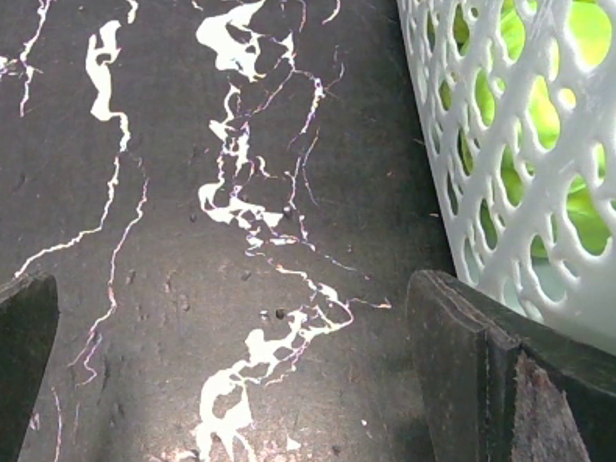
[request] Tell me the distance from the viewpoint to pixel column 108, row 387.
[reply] 18.5 centimetres
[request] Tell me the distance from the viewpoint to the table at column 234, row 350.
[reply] 19.2 centimetres
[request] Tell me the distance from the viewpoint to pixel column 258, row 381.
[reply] 18.8 centimetres
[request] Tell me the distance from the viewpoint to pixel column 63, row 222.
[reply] 20.9 centimetres
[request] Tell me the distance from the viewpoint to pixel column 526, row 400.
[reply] 9.0 centimetres
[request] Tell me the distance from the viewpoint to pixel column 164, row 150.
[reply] 22.4 centimetres
